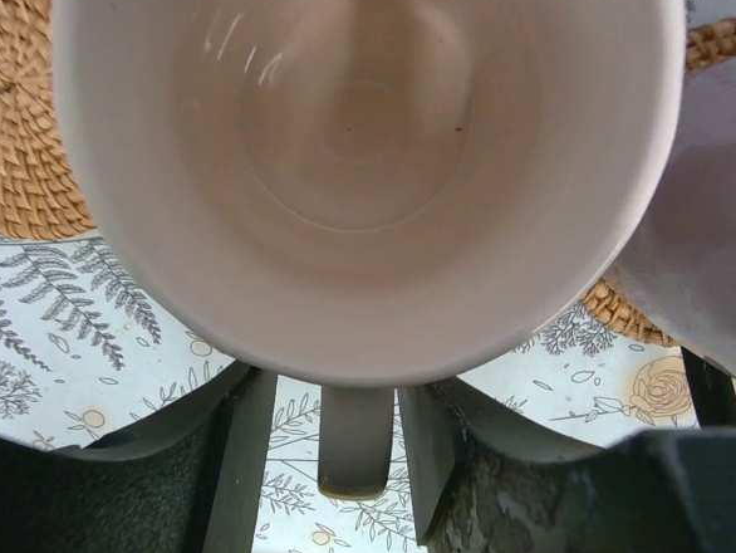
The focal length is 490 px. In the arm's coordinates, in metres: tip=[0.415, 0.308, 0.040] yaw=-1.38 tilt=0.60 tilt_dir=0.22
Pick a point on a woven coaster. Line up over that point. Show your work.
Woven coaster: pixel (0, 171)
Spot straight below the gripper: (336, 351)
Error right in the image ~ -0.111 m
Error up in the image ~ 0.053 m
Image right, in the arm's axes = (cos(yaw), sin(yaw)) = (cos(-1.38), sin(-1.38)) = (0.190, -0.982)
Image up, in the arm's axes = (-sin(yaw), cos(yaw)) = (0.982, 0.190)
Move = error right * image right + error up * image up = -0.111 * (0.190, -0.982) + 0.053 * (0.982, 0.190) = (0.031, 0.119) m
Target = tip + move = (0.415, 0.308) + (0.031, 0.119) = (0.446, 0.427) m
Length of the move = sqrt(0.031**2 + 0.119**2) = 0.123 m
Lined up to begin with (within 0.02 m)? 0.123 >= 0.02, so no
